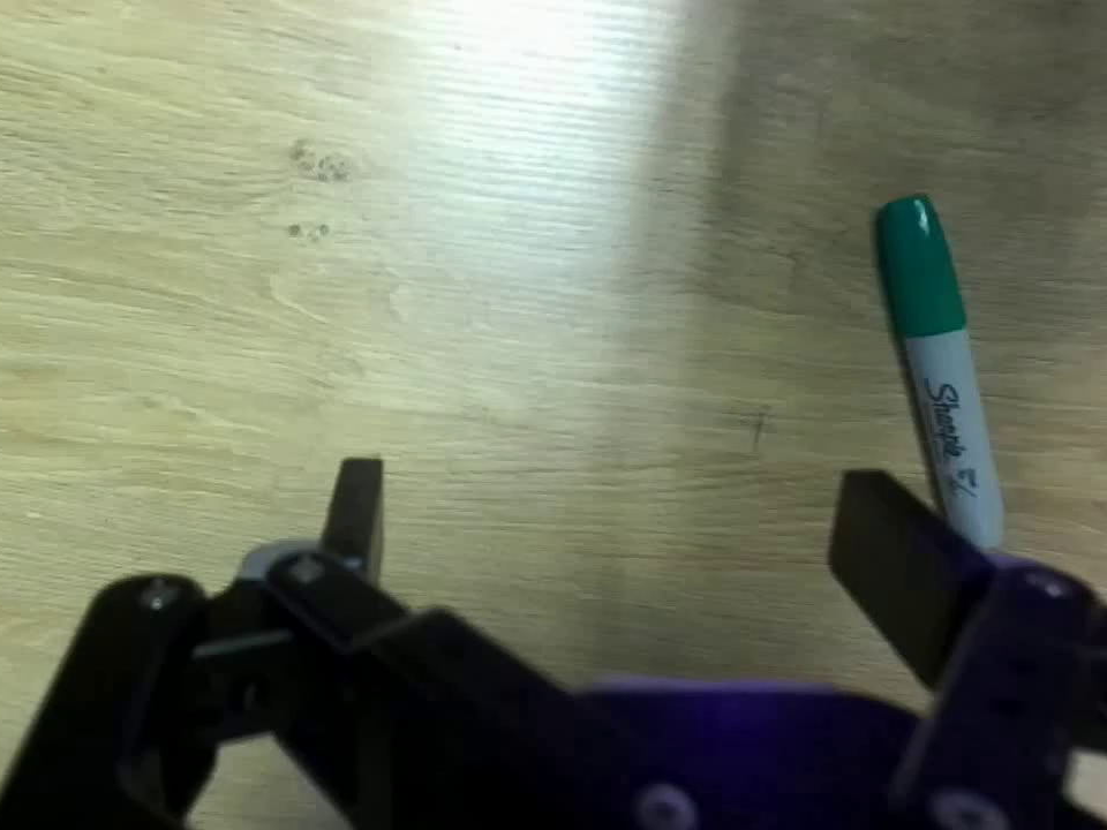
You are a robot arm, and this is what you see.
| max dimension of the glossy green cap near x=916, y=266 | 50 mm |
